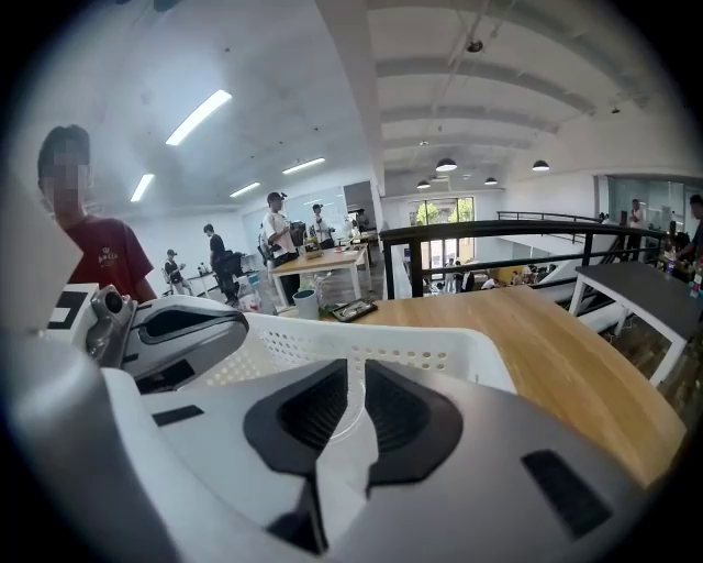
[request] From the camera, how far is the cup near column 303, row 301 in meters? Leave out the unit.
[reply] 0.54
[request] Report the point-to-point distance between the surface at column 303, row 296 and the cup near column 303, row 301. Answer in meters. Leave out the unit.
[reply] 0.07
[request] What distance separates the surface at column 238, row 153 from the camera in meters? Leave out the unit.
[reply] 3.18
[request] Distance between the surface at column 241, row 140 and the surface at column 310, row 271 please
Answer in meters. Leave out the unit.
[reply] 4.00
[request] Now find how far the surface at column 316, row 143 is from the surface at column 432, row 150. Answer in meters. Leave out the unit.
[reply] 3.72
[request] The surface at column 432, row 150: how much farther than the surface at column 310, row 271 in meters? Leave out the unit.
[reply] 2.81
